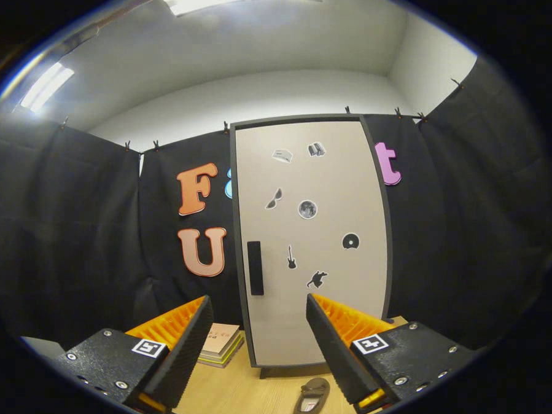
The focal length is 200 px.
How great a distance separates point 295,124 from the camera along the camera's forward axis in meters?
0.492

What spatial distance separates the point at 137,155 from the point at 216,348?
4.596 feet

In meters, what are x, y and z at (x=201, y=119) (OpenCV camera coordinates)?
(-0.642, -0.902, 1.541)

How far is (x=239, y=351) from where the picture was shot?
23.30 inches

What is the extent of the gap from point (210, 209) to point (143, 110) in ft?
6.305

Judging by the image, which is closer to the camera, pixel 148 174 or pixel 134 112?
pixel 148 174

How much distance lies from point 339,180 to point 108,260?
1.112 metres

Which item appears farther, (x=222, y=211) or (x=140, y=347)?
(x=222, y=211)

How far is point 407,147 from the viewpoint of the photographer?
0.936 meters

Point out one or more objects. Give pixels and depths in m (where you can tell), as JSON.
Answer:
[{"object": "light wood-grain desk", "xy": [239, 397]}, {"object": "slim black upright rectangular handle", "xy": [255, 268], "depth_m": 0.417}]

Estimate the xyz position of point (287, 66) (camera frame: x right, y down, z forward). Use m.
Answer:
(0.182, -1.808, 1.708)

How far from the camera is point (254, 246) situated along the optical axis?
42.7cm

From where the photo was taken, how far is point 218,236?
0.989 m

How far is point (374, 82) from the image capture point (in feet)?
4.851

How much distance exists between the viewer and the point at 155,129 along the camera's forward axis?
5.238 ft

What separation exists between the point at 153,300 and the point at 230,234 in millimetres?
666

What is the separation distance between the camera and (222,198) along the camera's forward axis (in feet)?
3.366

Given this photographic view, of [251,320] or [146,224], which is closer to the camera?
[251,320]
